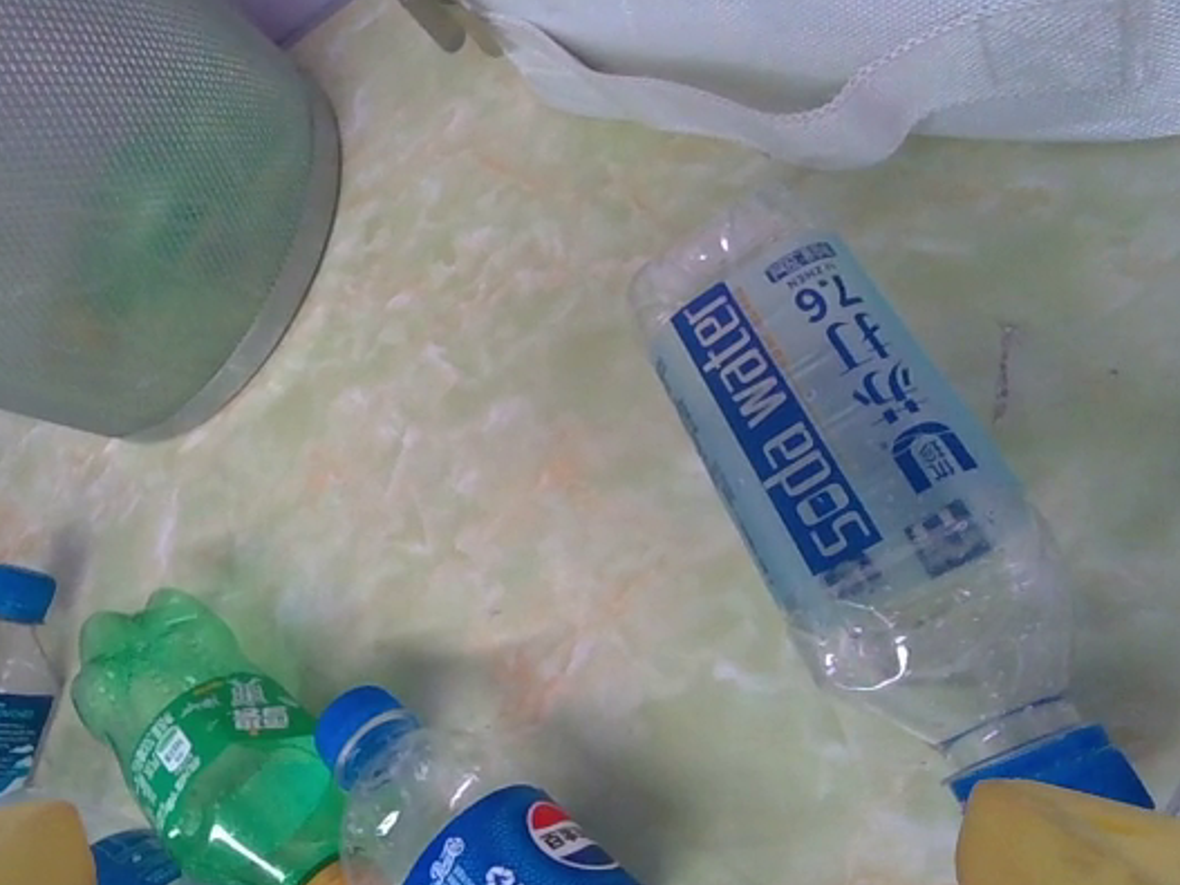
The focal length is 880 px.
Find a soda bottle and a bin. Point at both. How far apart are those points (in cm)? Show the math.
Soda bottle: at (858, 469), depth ≈ 18.4 cm
Bin: at (75, 180), depth ≈ 29.9 cm
Offset in the image plane ≈ 24.6 cm
Depth offset = 29.9 − 18.4 = 11.5 cm
Distance = √(offset in the image plane² + depth offset²) = √(24.6² + 11.5²) = 27.2 cm
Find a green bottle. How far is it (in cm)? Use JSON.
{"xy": [209, 751], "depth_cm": 27.4}
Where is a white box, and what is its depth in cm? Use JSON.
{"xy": [791, 45], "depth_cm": 22.4}
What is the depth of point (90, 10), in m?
0.30
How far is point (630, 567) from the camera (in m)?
0.27
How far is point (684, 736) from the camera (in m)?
0.25
